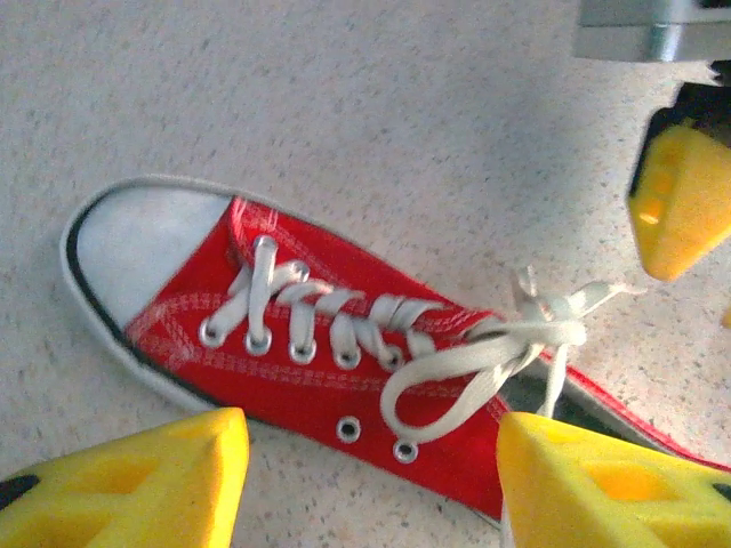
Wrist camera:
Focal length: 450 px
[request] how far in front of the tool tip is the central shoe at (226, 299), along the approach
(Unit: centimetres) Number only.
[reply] 6.9
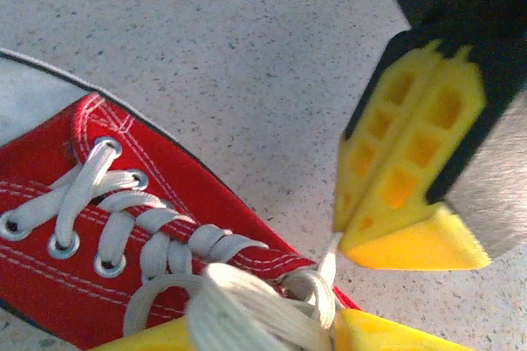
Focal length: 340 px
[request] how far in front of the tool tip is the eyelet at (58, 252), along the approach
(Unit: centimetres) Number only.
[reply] 1.8
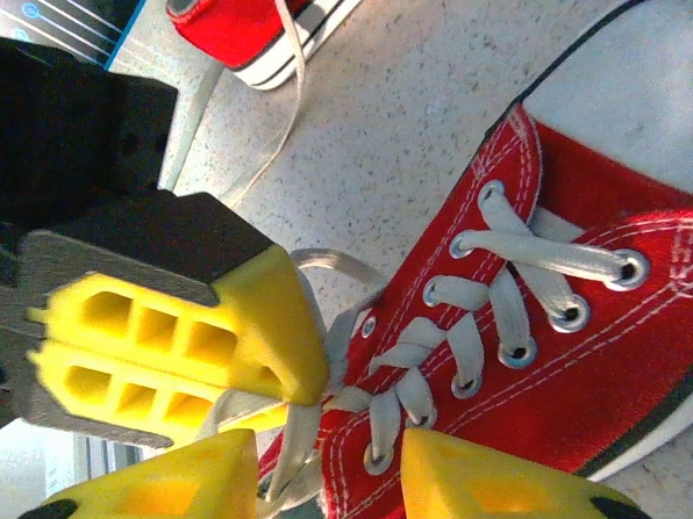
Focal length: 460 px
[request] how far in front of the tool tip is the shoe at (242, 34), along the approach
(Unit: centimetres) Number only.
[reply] 22.8
